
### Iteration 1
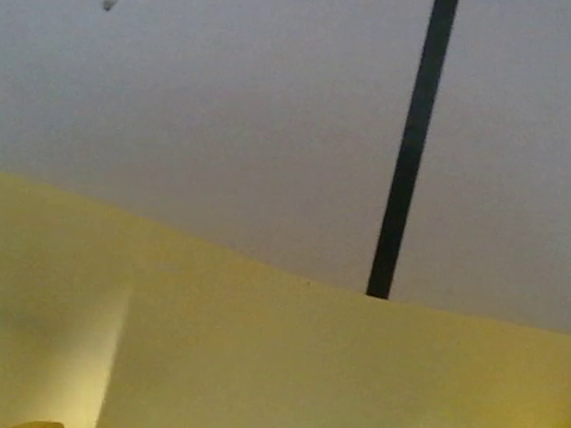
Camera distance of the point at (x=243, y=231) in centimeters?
About 9.5 centimetres
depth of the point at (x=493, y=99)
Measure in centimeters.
About 9.0 centimetres
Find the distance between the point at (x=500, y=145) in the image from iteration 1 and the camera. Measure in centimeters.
About 9.0 centimetres

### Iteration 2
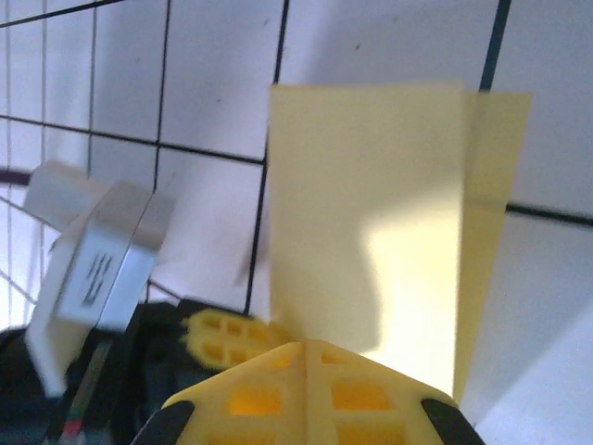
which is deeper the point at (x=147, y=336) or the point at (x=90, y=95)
The point at (x=90, y=95)

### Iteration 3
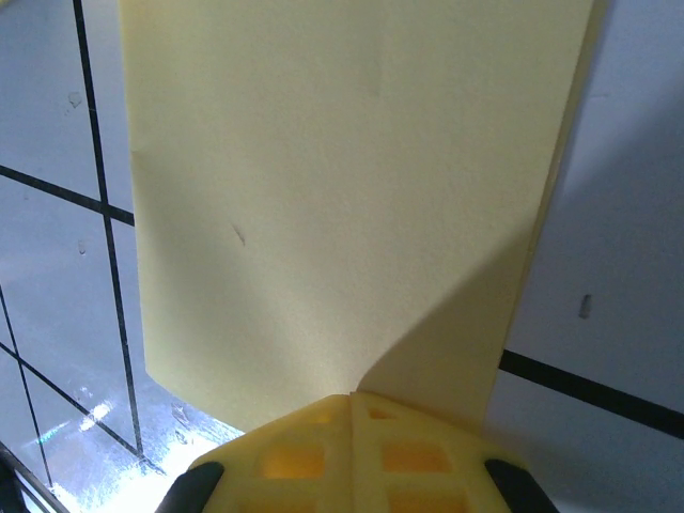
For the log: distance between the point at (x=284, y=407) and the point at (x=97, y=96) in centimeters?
About 9.5 centimetres
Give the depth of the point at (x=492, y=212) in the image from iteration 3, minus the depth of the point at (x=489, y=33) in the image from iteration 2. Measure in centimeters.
-6.4 centimetres

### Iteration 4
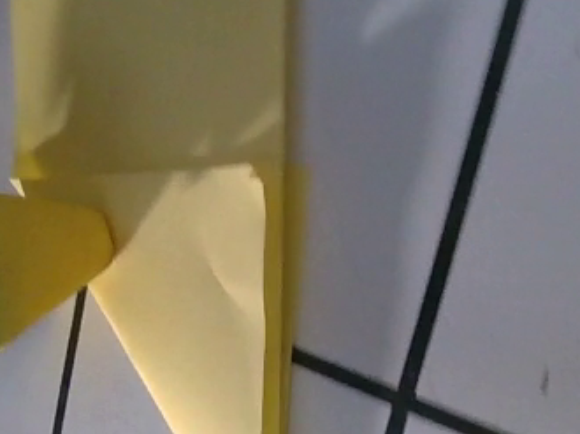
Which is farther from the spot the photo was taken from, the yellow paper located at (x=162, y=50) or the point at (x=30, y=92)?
The point at (x=30, y=92)
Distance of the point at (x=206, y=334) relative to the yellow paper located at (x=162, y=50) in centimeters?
About 7.3 centimetres
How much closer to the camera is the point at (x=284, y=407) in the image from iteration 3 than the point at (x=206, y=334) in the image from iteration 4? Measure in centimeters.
6.0 centimetres
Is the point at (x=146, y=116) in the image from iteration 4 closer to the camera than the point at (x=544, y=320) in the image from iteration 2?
Nope
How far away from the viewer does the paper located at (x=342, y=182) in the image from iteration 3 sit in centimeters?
About 7.8 centimetres
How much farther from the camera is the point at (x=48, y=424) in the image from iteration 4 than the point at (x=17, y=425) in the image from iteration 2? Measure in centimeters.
6.5 centimetres
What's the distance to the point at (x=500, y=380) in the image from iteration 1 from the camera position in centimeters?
About 9.0 centimetres
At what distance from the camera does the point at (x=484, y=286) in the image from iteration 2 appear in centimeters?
About 13.7 centimetres
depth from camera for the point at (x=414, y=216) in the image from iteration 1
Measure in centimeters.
About 9.2 centimetres
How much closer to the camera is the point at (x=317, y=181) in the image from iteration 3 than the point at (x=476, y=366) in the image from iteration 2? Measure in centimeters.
5.9 centimetres
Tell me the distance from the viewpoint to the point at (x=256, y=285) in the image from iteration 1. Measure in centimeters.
About 9.5 centimetres
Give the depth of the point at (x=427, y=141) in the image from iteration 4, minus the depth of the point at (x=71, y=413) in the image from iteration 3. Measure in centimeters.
-5.3 centimetres
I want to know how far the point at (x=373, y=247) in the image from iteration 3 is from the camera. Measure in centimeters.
About 7.8 centimetres
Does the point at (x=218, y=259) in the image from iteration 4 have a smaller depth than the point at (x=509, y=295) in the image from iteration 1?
Nope
